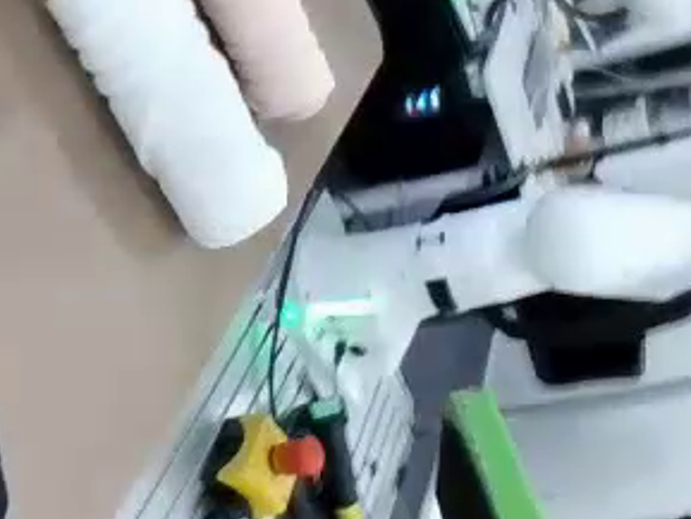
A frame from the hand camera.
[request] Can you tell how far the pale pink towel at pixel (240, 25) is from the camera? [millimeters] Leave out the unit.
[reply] 664
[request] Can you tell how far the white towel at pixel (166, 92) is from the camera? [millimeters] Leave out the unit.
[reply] 527
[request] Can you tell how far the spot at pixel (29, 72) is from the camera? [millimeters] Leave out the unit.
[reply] 494
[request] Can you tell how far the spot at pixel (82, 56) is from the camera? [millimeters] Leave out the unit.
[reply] 521
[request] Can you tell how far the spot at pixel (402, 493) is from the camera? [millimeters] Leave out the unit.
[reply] 1230
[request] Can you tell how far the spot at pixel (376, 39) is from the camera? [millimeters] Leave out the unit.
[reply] 1046
